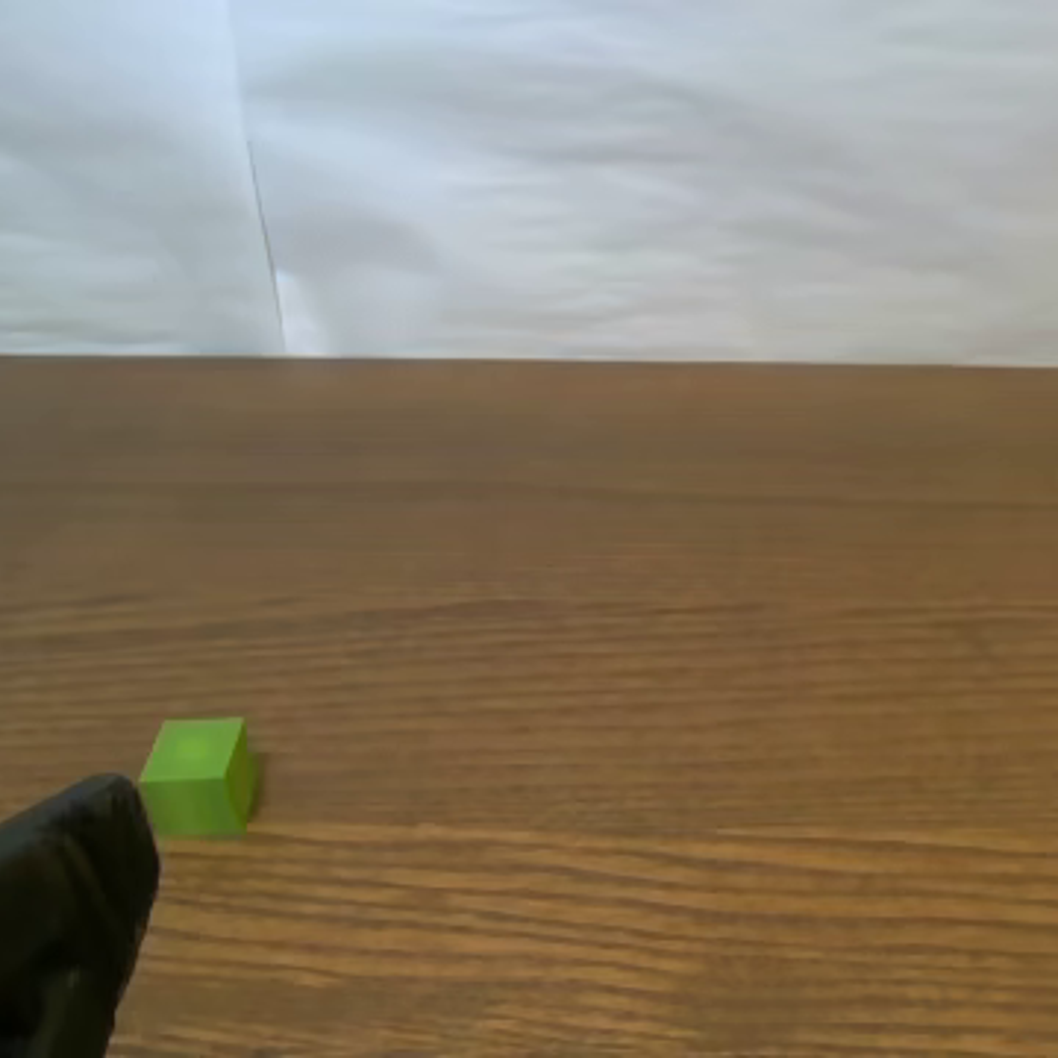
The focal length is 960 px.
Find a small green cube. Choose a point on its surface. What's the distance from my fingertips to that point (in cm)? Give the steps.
Where the fingertips would meet: at (628, 824), depth ≈ 9.8 cm
Small green cube: at (201, 768), depth ≈ 29.7 cm
Ahead = object depth - fingertip depth = 29.7 - 9.8 = 19.9 cm
Right of the fingertips ≈ -13.2 cm
Down from the fingertips ≈ 4.2 cm
Distance = √(ahead² + right² + down²) = √(19.9² + (-13.2)² + 4.2²) = 24.2 cm
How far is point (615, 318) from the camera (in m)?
0.618
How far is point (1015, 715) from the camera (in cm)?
35.6
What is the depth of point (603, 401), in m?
0.580
